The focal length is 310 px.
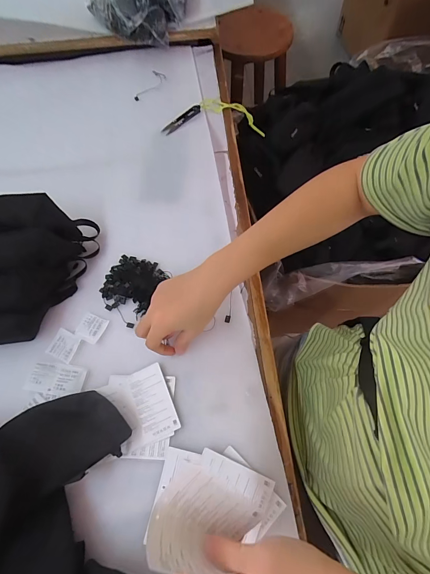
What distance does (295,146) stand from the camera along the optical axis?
0.767 metres

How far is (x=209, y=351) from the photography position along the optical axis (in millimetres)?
419

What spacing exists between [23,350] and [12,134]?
1.495ft

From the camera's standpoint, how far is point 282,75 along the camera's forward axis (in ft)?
3.723

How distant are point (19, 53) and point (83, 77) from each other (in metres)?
0.172

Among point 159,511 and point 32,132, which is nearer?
point 159,511

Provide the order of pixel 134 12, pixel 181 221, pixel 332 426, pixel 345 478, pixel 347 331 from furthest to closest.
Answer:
1. pixel 134 12
2. pixel 181 221
3. pixel 347 331
4. pixel 332 426
5. pixel 345 478

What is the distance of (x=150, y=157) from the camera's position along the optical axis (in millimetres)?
602

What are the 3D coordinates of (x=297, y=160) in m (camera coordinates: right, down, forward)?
(0.204, -0.307, 0.766)

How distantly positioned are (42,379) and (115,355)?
3.89 inches

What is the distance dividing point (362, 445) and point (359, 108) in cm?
75.4

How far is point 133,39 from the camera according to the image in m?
0.677

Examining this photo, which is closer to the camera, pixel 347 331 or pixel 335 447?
pixel 335 447

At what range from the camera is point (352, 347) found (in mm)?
396

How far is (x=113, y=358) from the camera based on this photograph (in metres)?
0.425

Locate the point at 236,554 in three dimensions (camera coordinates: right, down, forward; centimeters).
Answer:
(1.7, 20.3, 22.2)

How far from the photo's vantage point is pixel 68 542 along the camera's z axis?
321mm

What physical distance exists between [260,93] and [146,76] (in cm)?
70.4

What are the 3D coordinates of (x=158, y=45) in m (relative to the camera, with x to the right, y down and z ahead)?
(-0.118, -0.510, 0.689)

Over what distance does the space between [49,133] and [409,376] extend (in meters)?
0.744

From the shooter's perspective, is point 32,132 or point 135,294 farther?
point 32,132

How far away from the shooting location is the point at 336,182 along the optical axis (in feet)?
1.186

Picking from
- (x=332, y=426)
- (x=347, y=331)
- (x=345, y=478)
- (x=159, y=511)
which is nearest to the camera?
(x=159, y=511)
